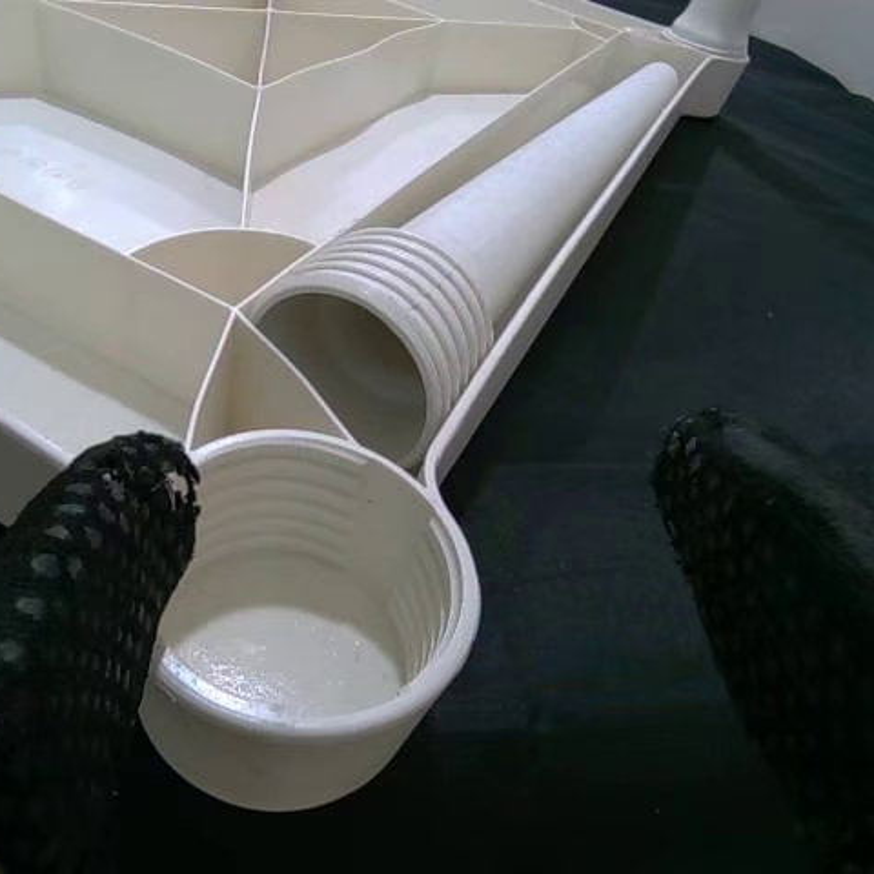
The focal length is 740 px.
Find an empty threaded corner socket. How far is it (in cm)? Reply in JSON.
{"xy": [308, 610], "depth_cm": 15.4}
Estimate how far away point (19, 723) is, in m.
0.057
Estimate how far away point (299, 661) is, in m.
0.147
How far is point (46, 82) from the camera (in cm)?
31.9
